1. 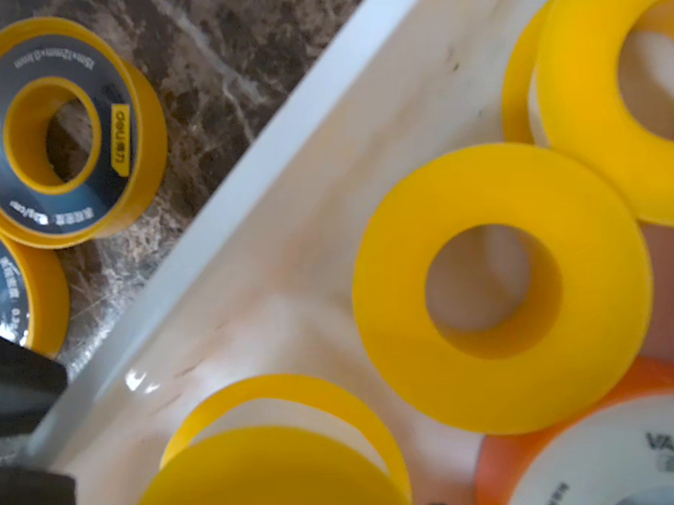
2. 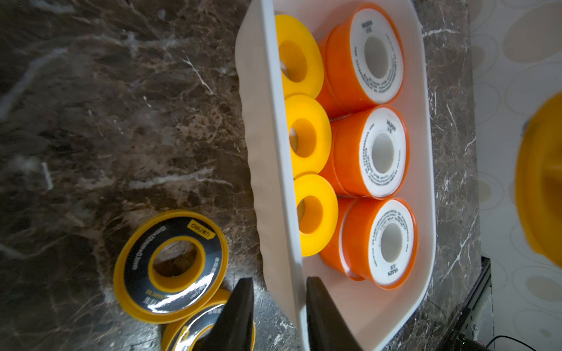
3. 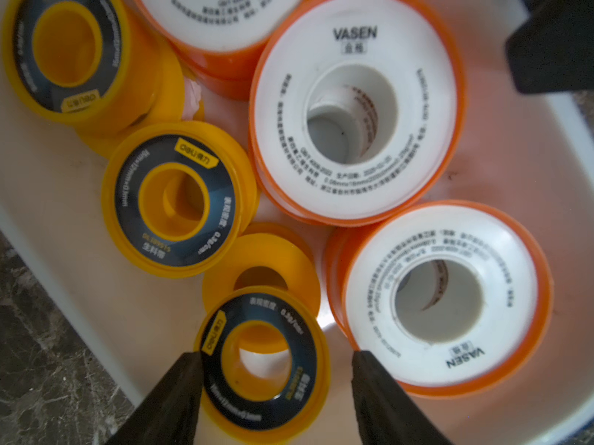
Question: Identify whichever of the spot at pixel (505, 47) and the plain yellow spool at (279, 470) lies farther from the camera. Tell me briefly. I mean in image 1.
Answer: Probably the spot at pixel (505, 47).

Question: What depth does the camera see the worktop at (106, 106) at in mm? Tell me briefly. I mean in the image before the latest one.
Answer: 106 mm from the camera.

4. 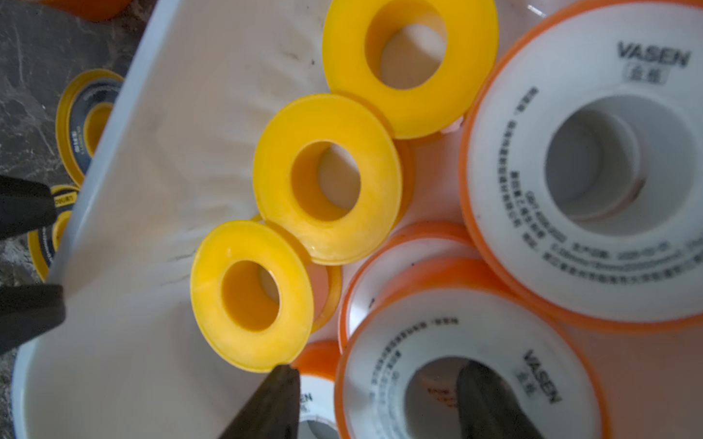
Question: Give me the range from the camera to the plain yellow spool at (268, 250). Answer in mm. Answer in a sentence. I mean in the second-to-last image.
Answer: The plain yellow spool at (268, 250) sits about 117 mm away.

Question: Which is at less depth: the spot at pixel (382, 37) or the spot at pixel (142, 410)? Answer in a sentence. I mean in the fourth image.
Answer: It looks like the spot at pixel (382, 37) is nearer.

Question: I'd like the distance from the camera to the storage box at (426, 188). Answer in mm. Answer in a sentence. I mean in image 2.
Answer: It's roughly 181 mm from the lens.

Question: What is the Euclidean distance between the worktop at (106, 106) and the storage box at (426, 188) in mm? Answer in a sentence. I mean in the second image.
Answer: I get 245 mm.

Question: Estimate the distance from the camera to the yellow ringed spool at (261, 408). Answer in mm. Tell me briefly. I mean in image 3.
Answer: Estimated at 97 mm.

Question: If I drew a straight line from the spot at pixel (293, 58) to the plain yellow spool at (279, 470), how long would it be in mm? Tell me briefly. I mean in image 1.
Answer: roughly 99 mm

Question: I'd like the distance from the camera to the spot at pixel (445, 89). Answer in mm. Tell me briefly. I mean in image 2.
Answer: Approximately 375 mm.

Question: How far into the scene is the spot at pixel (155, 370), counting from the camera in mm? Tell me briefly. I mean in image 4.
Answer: About 163 mm.

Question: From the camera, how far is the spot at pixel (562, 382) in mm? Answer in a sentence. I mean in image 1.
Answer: I'd say 108 mm.

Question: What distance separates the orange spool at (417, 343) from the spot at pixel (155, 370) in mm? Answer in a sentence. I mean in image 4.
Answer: It's about 132 mm.

